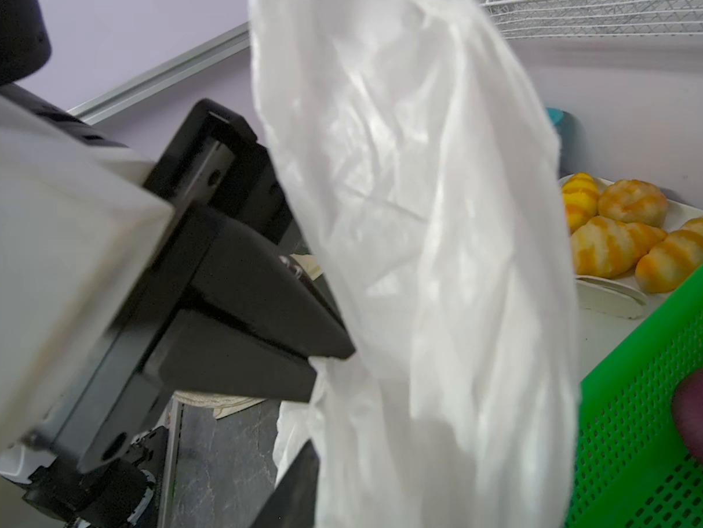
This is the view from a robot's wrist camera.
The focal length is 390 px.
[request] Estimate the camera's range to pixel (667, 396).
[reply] 29.4 centimeters.
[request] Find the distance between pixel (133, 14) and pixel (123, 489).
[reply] 58.7 centimeters.
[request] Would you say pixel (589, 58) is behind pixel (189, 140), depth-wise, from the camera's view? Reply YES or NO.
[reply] YES.
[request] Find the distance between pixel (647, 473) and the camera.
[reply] 29.5 centimeters.
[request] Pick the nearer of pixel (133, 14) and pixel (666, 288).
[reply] Pixel (666, 288).
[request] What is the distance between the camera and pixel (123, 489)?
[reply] 52.0 centimeters.
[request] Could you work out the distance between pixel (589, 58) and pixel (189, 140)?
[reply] 57.1 centimeters.
